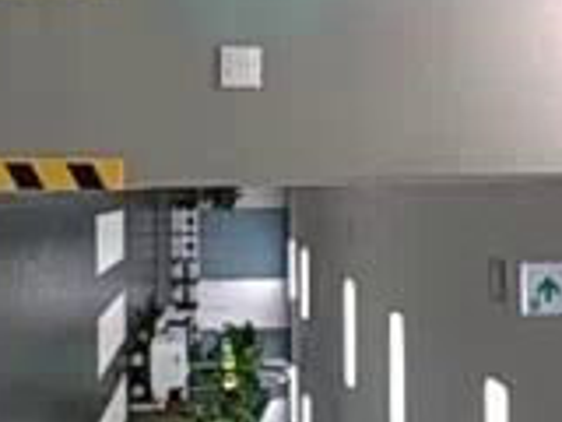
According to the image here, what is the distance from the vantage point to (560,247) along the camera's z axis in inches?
143.90

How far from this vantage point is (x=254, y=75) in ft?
7.631

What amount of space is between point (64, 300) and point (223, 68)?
11.631 feet

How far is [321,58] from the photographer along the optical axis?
2345 millimetres

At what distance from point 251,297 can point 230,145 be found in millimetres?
8373

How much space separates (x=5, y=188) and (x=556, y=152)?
1704 millimetres

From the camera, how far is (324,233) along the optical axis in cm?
978.6

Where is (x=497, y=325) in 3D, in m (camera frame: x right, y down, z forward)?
(1.240, 0.655, 4.480)

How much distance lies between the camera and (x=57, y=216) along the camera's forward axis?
205.54 inches

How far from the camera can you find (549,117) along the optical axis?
7.875 feet

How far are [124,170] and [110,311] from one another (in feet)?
17.918

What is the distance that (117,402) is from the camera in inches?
315.83

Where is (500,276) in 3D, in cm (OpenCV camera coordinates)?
(122.6, 36.1, 434.6)

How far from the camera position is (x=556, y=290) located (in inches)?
133.08

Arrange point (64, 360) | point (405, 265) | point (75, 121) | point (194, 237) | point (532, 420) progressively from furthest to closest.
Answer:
point (194, 237), point (405, 265), point (64, 360), point (532, 420), point (75, 121)

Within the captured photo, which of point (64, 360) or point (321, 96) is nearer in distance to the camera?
point (321, 96)

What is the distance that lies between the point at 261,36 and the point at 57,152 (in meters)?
0.718

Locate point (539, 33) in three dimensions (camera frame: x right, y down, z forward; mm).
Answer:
(809, -561, 2397)

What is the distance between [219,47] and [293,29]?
0.235 meters

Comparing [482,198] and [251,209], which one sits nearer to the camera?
[482,198]

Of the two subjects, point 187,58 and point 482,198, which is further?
point 482,198

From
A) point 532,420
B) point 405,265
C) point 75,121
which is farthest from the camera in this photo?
point 405,265

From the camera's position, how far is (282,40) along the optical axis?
2335 mm
